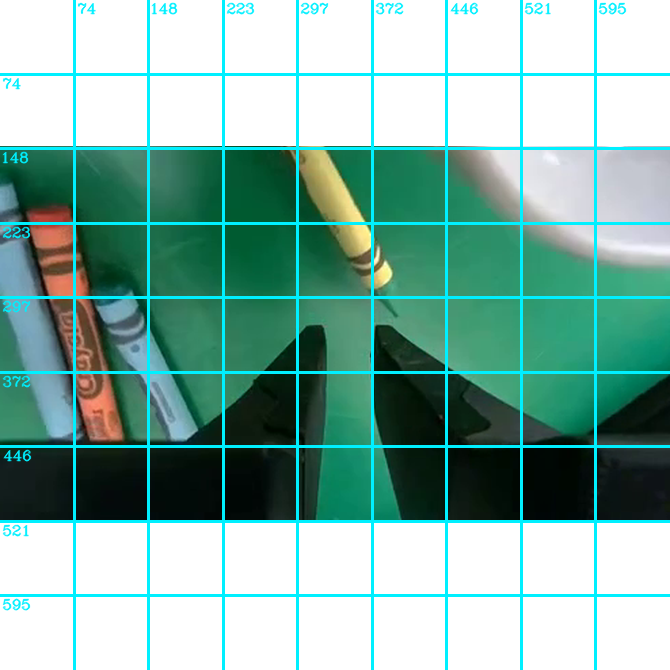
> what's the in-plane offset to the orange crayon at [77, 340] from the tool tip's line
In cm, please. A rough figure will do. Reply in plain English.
Shift it 7 centimetres to the left and 0 centimetres up.
